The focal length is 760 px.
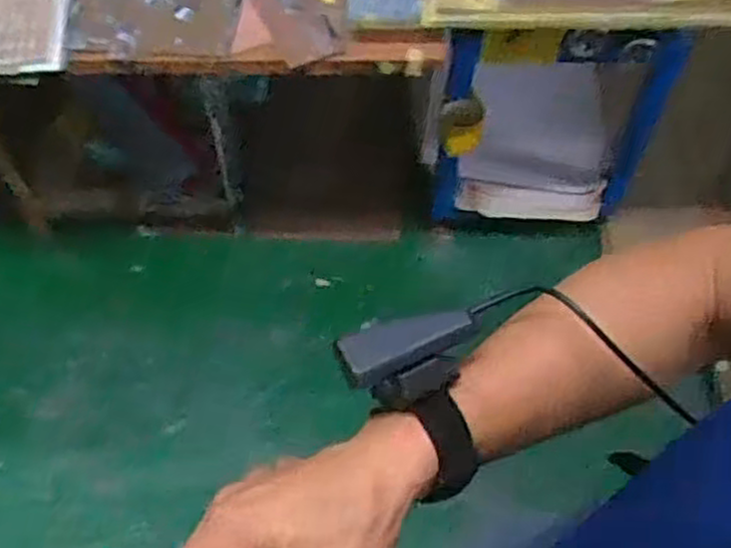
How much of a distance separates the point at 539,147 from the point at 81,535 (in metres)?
1.273

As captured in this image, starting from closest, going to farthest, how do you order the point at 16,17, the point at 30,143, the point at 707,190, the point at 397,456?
the point at 397,456 < the point at 16,17 < the point at 30,143 < the point at 707,190

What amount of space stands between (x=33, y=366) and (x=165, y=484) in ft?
1.328

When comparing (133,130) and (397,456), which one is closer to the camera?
(397,456)

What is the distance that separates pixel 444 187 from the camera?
1.780 meters

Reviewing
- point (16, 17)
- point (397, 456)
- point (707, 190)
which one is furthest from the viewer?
point (707, 190)

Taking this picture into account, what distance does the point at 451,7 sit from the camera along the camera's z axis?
1.067m

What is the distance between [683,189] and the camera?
5.966ft

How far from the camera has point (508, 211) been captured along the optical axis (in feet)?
5.963

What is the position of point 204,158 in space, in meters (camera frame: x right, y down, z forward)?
(-0.362, -0.260, 1.723)

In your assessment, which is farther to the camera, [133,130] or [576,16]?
[133,130]

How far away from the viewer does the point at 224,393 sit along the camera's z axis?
1.659m

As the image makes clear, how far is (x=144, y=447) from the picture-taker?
1610 mm

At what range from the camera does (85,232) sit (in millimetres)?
1792

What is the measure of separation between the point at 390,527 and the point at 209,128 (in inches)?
56.51

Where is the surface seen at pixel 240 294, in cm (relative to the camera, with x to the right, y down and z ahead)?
(-30.7, 5.0, 188.3)

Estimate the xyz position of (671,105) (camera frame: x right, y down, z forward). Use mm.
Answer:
(666, -368, 1664)

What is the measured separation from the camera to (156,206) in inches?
70.38

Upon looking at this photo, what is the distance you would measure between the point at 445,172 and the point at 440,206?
0.284ft

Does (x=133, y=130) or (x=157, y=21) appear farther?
(x=133, y=130)

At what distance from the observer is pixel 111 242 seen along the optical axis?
1.818m

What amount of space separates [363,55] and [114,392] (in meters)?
0.972

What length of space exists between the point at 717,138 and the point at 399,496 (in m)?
1.625
